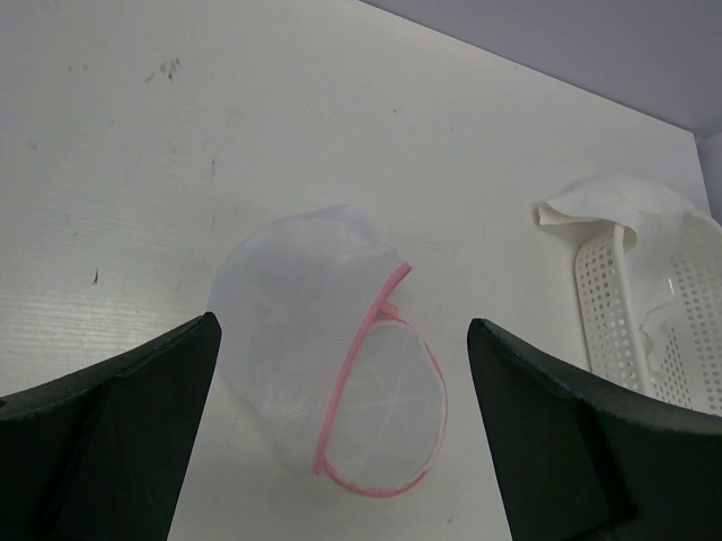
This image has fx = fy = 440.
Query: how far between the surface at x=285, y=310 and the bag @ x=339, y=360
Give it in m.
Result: 0.069
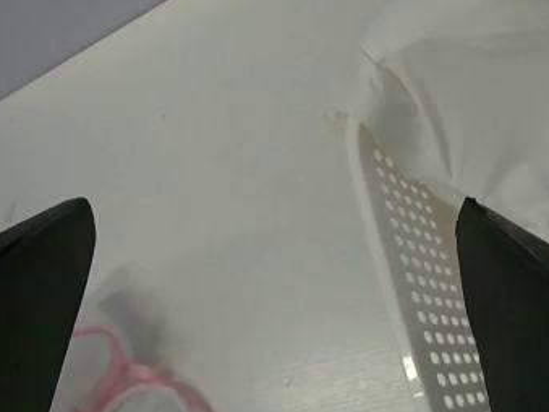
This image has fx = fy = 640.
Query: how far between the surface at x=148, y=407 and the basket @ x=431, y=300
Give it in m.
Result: 0.275
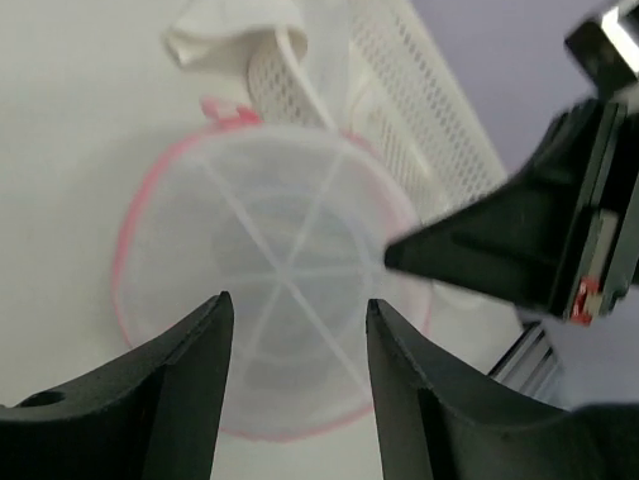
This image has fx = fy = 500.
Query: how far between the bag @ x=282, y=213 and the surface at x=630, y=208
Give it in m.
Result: 0.150
